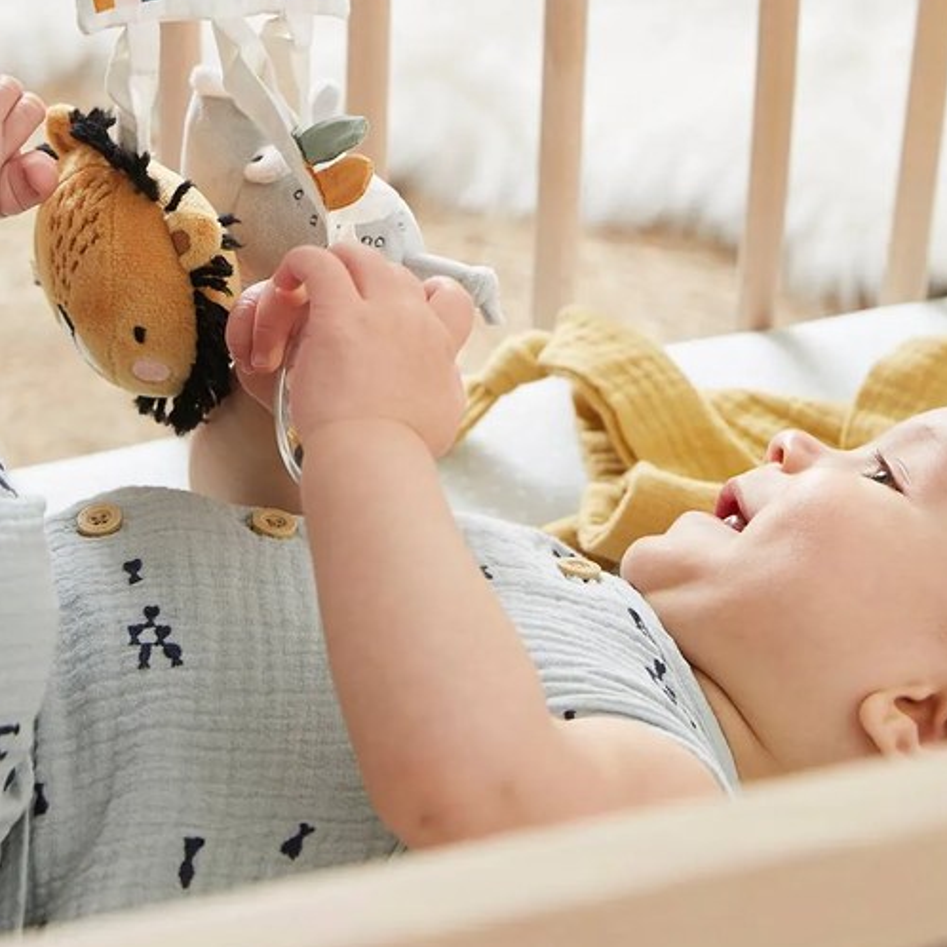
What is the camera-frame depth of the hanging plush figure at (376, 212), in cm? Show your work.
Opposite edges: (199, 73), (498, 318)
Physical size across the view ≈ 13.5 cm
Size in the image = √((498 - 199)² + (318 - 73)²) = 387 px
Focal length ≈ 2390 px
Distance from the camera = focal length × physical size / size in the image = 2390 × 13.5 / 387 = 83.4 cm
